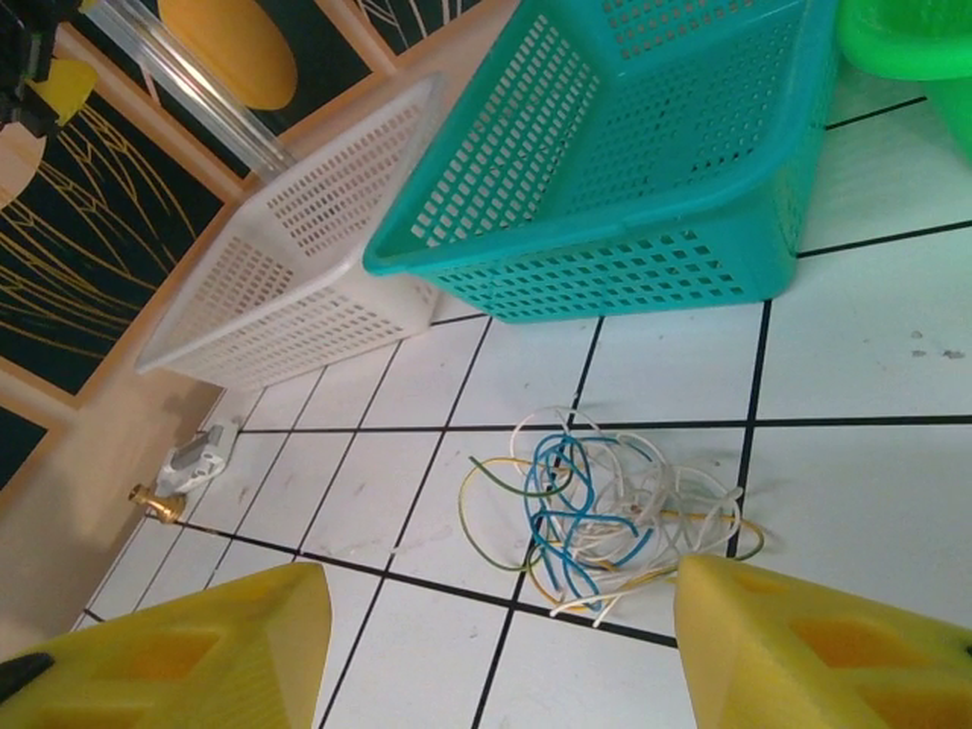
In a list sorted by increasing x-coordinate, would an object exactly at the image centre come before or after the white basket located at (x=281, y=302)?
=> After.
If a printed copy of the photo were rotated by 180 degrees once, where would the white basket located at (x=281, y=302) be, left or right?
=> Right.
